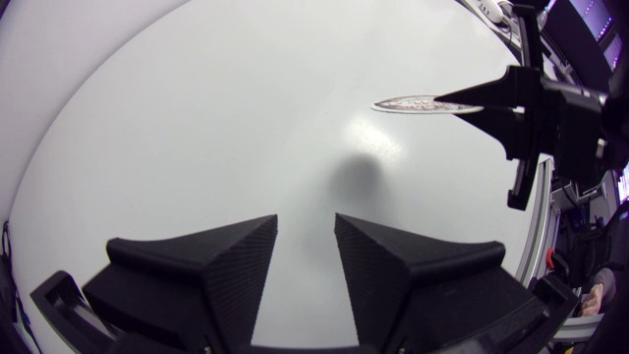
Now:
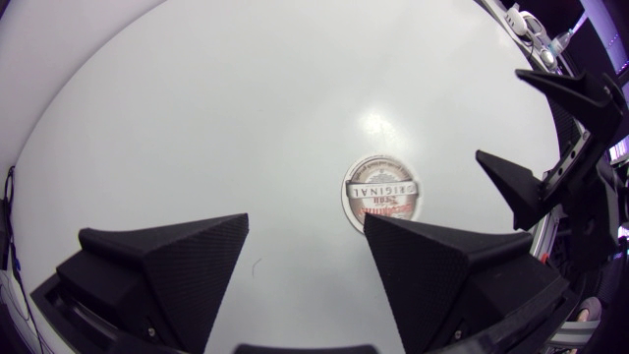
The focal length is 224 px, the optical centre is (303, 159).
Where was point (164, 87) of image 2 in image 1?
[131, 140]
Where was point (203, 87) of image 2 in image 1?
[169, 137]
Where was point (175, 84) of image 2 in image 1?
[141, 136]
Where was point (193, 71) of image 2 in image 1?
[157, 120]
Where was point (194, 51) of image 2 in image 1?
[156, 97]
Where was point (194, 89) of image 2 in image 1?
[160, 141]
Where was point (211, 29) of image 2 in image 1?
[172, 69]
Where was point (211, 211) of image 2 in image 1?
hidden
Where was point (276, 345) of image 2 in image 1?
out of view
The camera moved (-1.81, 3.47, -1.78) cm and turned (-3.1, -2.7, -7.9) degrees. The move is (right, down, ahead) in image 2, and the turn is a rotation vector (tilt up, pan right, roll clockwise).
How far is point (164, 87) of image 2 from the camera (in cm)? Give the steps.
Same point in image 1: (131, 140)
Lens distortion: too large to triangulate
Depth ≈ 27.2 cm
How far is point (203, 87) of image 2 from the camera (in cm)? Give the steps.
Same point in image 1: (169, 137)
Lens distortion: too large to triangulate
Depth ≈ 27.4 cm
